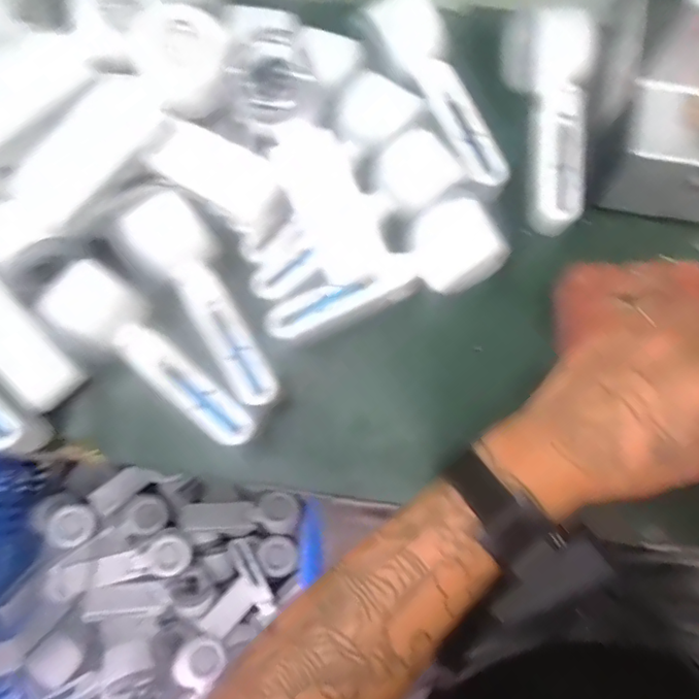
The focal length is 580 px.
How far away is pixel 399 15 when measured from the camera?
0.41m

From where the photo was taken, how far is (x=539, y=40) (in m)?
0.41

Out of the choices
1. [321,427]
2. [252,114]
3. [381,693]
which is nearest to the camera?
[381,693]

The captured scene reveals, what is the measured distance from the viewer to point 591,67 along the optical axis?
15.71 inches

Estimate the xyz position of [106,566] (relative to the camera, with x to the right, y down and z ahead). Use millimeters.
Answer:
(-316, 284, 774)

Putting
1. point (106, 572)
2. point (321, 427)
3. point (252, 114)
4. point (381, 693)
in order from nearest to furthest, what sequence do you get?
point (381, 693) < point (252, 114) < point (321, 427) < point (106, 572)

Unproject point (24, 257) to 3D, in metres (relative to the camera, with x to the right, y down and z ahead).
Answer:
(-0.215, -0.061, 0.392)

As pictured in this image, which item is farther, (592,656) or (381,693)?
(592,656)

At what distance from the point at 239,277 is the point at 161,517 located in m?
0.56

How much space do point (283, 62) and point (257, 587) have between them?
65.6cm

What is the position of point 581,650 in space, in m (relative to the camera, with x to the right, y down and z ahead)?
(0.184, 0.238, 0.449)

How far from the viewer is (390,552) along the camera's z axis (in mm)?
307

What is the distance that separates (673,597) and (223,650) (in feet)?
1.82

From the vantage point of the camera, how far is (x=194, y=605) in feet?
2.57

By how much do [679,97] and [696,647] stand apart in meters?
0.44

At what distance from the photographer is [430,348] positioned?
1.390 ft

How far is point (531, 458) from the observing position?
0.986 feet

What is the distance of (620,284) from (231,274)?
0.26 meters

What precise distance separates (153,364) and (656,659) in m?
0.44

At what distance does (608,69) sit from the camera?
1.299 feet

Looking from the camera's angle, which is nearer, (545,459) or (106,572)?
(545,459)

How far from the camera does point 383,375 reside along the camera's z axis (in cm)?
42.4

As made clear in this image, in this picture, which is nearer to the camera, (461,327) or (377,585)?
(377,585)
